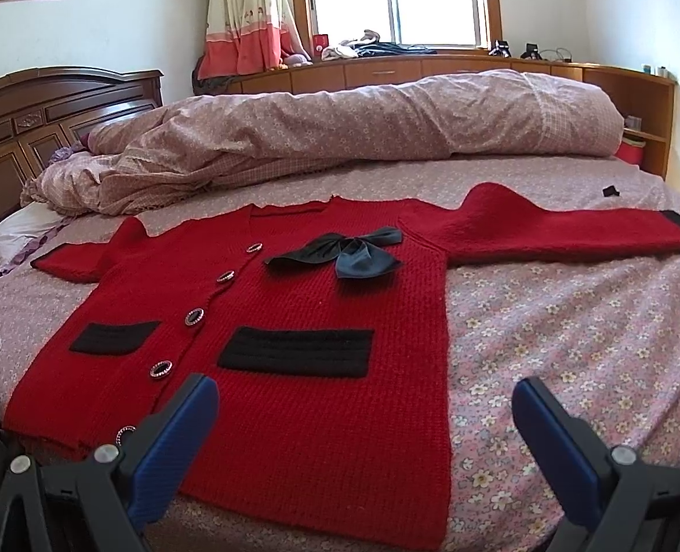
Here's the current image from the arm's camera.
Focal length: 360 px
Between point <242, 454> and point <374, 52>, the nearer to the camera turns out to be point <242, 454>.
Of point <284, 2> and point <559, 367>, the more remote from the camera is point <284, 2>.
The z-distance from the camera to point <221, 428> is 8.4 in.
The camera sees point <271, 211> at a depth of 22.1 in.
The distance between the lens and point <658, 362> is 7.3 in.
Point <658, 362> and point <374, 52> are 101.6 in apart.
The straight-line distance between point <221, 428> and point <559, 367> is 9.7 in.
Point <284, 2> and point <242, 454> sit about 117.9 in from each other.
